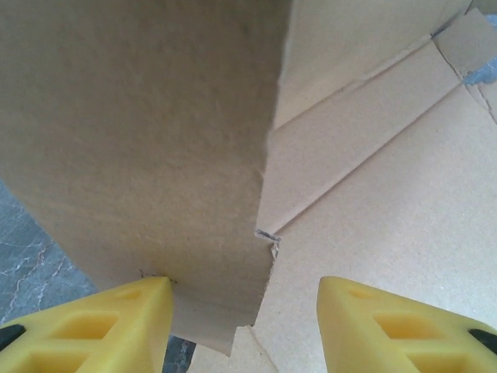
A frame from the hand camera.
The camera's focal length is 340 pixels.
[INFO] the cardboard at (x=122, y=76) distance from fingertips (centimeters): 6.8
